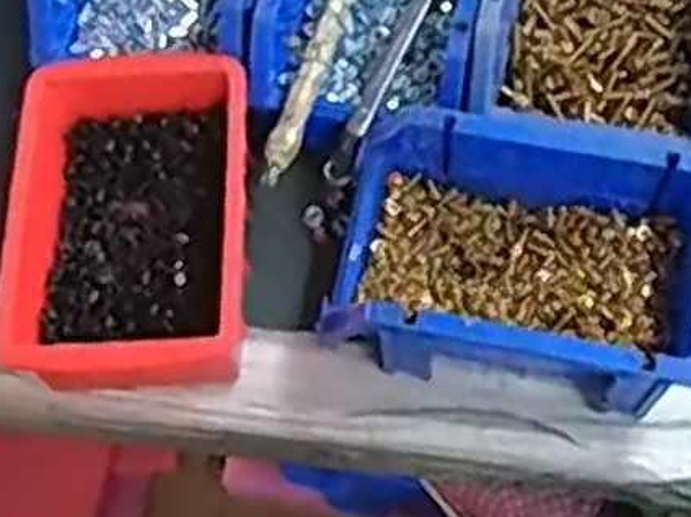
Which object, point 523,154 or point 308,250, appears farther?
point 308,250

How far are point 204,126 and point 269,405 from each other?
13.5cm

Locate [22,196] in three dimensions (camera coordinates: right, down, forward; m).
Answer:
(-0.138, -0.027, 0.507)

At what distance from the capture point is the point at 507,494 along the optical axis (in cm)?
62.9

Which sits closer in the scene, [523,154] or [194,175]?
[523,154]

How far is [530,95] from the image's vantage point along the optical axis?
1.783ft

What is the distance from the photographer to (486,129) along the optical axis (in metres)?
0.48

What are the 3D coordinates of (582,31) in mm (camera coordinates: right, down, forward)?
(119, -114, 558)

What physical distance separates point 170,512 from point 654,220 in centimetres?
49.5

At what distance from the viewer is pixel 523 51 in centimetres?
54.1

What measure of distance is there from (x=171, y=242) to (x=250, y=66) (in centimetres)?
8.8

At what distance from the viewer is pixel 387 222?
515 millimetres

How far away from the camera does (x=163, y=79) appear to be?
0.54m

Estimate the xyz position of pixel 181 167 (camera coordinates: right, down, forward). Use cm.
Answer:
(-7.6, -4.3, 54.3)

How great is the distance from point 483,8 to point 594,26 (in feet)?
0.28

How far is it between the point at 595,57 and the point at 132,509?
0.51 meters

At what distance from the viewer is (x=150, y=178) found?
0.55 metres

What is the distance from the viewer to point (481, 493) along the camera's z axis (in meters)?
0.64

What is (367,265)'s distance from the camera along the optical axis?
50.2cm

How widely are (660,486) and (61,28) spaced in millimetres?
346
